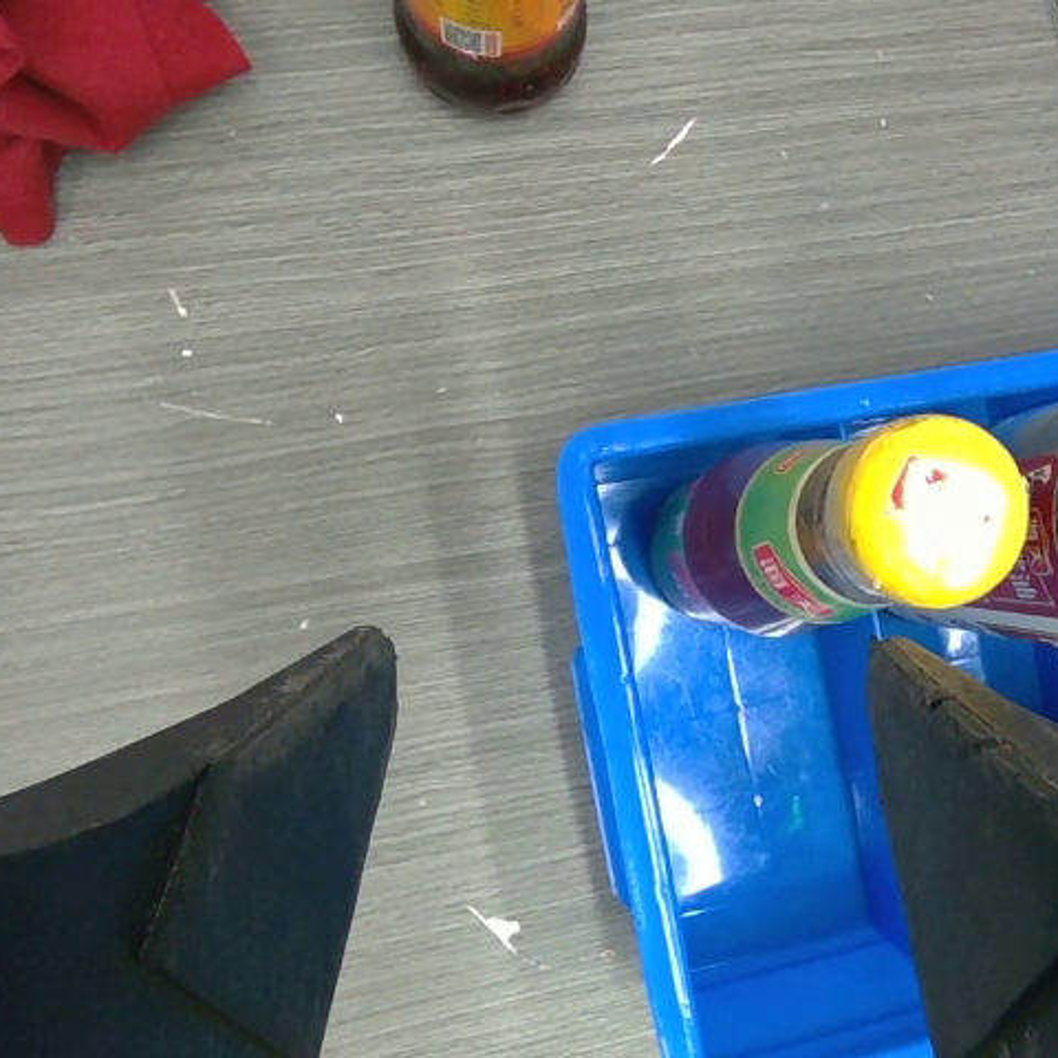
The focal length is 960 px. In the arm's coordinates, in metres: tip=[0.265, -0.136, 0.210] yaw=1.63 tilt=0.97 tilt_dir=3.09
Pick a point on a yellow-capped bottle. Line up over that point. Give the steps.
Yellow-capped bottle: at (827, 530)
Spot straight below the gripper: (548, 632)
Offset right in the image ≈ 0.039 m
Offset up in the image ≈ 0.021 m
Image right, in the arm's axes = (cos(yaw), sin(yaw)) = (cos(1.63), sin(1.63)) = (-0.059, 0.998)
Image up, in the arm's axes = (-sin(yaw), cos(yaw)) = (-0.998, -0.059)
Move = offset right × image right + offset up × image up = 0.039 × (-0.059, 0.998) + 0.021 × (-0.998, -0.059) = (-0.023, 0.038) m
Goal = tip + move = (0.265, -0.136) + (-0.023, 0.038) = (0.242, -0.098) m
Length of the move = √((-0.023)² + 0.038²) = 0.044 m
Lined up before moving (within 0.02 m)? 0.044 ≥ 0.02, so no
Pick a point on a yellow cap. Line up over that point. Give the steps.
Yellow cap: at (926, 497)
Spot straight below the gripper: (548, 632)
Offset right in the image ≈ 0.050 m
Offset up in the image ≈ 0.024 m
Image right, in the arm's axes = (cos(yaw), sin(yaw)) = (cos(1.63), sin(1.63)) = (-0.059, 0.998)
Image up, in the arm's axes = (-sin(yaw), cos(yaw)) = (-0.998, -0.059)
Move = offset right × image right + offset up × image up = 0.050 × (-0.059, 0.998) + 0.024 × (-0.998, -0.059) = (-0.027, 0.048) m
Goal = tip + move = (0.265, -0.136) + (-0.027, 0.048) = (0.238, -0.088) m
Length of the move = √((-0.027)² + 0.048²) = 0.055 m
Lined up before moving (within 0.02 m)? 0.055 ≥ 0.02, so no
